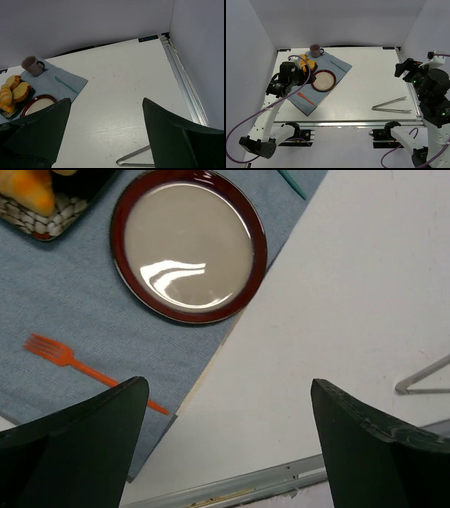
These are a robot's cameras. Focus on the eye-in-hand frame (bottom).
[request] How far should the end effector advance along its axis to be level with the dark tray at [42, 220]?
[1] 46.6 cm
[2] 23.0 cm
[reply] [2]
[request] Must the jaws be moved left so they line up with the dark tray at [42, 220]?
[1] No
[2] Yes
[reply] [2]
